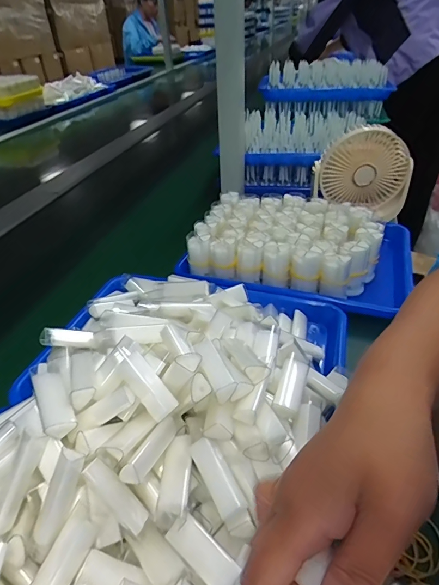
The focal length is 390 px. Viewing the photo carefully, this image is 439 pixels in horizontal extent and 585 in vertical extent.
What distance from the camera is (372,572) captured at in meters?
0.153

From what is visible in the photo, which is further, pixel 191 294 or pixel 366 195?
pixel 366 195

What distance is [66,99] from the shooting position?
1568 mm

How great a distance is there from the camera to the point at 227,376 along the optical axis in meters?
0.297

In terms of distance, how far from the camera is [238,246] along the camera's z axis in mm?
539

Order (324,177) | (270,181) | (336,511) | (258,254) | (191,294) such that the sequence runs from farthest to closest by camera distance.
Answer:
1. (270,181)
2. (324,177)
3. (258,254)
4. (191,294)
5. (336,511)

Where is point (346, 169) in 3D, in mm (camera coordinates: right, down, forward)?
(215, -209, 661)

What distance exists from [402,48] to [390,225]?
809 mm

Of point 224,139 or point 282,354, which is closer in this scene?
point 282,354

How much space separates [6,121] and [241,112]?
114.9 cm

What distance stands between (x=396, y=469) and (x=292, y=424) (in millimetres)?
154

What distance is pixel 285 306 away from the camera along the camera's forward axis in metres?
0.511

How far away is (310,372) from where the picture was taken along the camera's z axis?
0.360m

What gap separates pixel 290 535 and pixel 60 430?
177 millimetres

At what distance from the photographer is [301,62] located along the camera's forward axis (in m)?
0.972

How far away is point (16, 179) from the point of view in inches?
61.51

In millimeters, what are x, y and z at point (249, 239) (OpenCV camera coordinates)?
(41, -74, 541)

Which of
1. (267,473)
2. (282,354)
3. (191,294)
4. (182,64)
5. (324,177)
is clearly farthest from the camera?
(182,64)

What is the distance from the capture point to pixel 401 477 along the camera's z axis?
6.44 inches

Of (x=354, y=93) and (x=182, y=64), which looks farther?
(x=182, y=64)

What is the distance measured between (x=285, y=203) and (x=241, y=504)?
483 mm

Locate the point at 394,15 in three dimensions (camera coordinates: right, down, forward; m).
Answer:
(0.490, -0.775, 1.093)

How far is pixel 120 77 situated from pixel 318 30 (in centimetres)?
102.1
